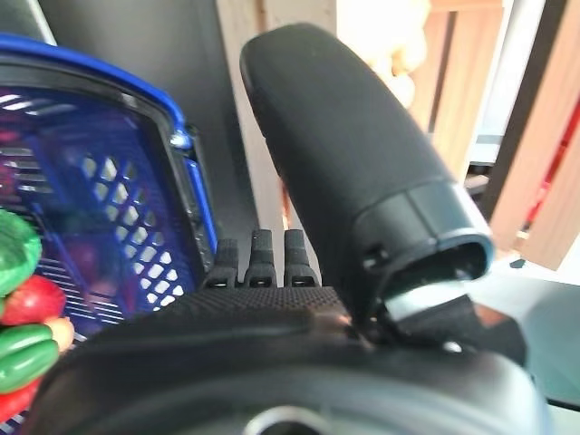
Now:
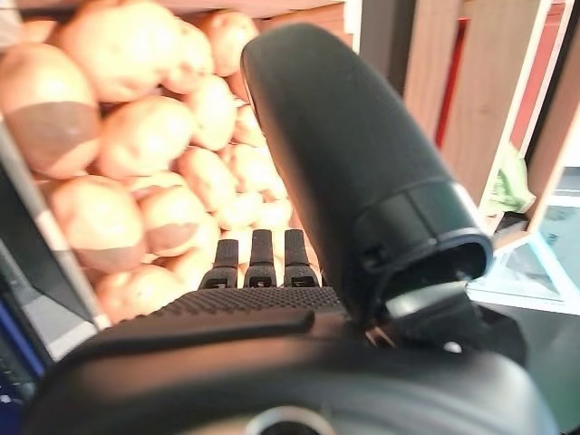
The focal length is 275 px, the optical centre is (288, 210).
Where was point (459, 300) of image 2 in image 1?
on the gripper
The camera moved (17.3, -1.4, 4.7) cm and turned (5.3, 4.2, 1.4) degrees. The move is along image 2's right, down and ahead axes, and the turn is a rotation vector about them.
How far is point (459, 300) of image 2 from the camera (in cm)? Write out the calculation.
In image 1: it moves with the camera, so can't triangulate
Estimated depth ≈ 5.8 cm
